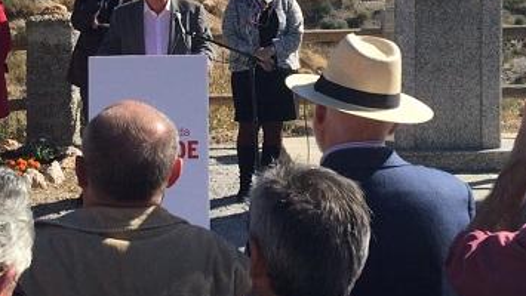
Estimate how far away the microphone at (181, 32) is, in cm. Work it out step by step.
Edges: (176, 11), (190, 53)
True size across the line of sight ~ 29.1 cm
Size in pixels = sqrt((190 - 176)**2 + (53 - 11)**2) = 44 px
Focal length ~ 960 px
Depth = focal length * true size / size in pixels = 960 * 29.1 / 44 = 634.9 cm
